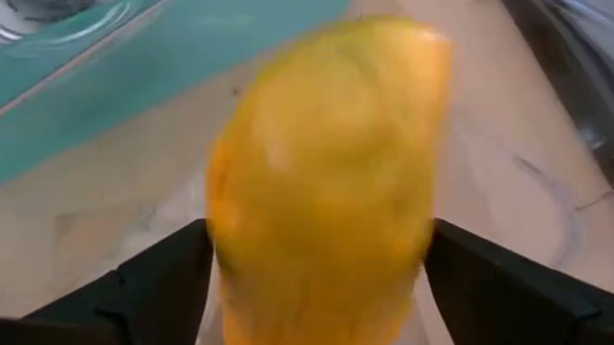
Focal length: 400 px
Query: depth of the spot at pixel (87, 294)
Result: 6.2 centimeters
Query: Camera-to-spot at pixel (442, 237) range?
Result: 9.6 centimeters
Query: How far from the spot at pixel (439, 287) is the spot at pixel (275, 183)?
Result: 4.7 centimeters
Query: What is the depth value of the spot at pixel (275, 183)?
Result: 8.9 centimeters
